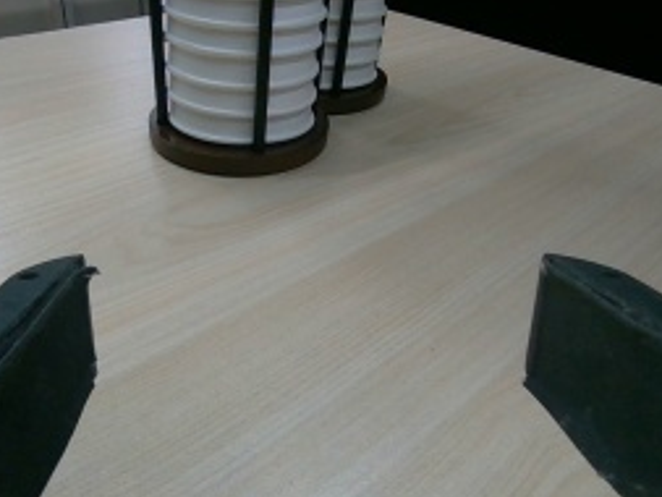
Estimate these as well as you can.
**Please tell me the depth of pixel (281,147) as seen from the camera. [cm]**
The camera is 30.8 cm from pixel (281,147).

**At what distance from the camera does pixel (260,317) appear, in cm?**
Pixel (260,317) sits about 21.6 cm away.

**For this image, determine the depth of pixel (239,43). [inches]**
Roughly 10.7 in from the viewpoint.

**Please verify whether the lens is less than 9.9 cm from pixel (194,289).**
No.

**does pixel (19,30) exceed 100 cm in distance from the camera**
Yes.

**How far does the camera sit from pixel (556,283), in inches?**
Around 3.7 in.

